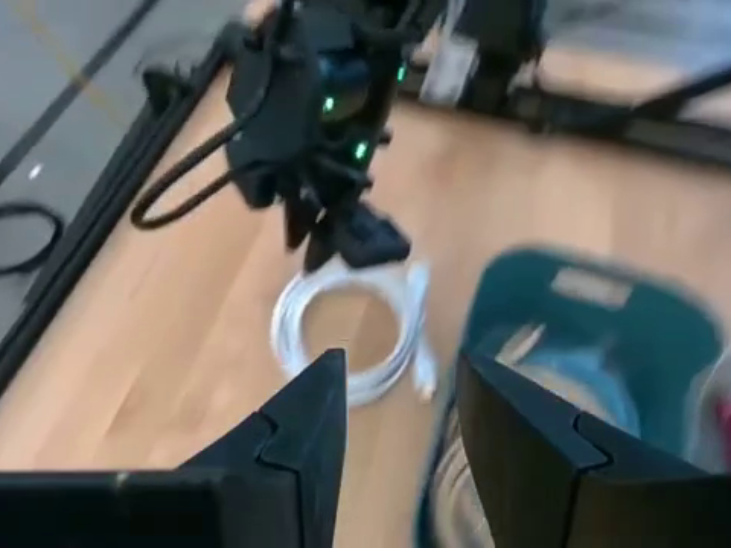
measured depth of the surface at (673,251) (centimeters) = 55
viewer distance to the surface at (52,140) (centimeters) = 176
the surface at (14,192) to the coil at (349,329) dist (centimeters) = 168
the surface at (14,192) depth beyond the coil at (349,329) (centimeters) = 114
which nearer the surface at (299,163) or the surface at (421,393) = surface at (299,163)
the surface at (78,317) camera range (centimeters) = 50
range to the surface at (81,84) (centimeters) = 192
